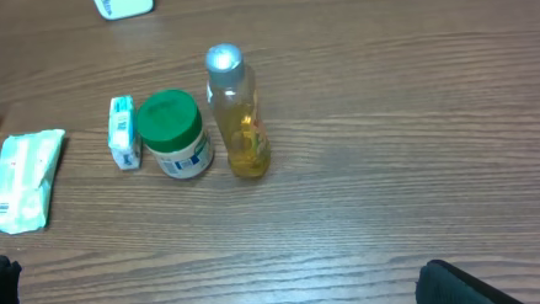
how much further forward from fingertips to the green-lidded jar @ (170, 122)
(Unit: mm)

approx. 298 millimetres

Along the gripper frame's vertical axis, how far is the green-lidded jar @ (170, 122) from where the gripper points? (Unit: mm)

down by 87 millimetres

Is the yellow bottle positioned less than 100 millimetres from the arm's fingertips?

no

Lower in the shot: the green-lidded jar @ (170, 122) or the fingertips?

the fingertips

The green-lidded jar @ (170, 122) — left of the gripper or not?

yes

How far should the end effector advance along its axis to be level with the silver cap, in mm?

approx. 245 millimetres

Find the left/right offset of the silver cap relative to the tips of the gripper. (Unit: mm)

left by 4 millimetres

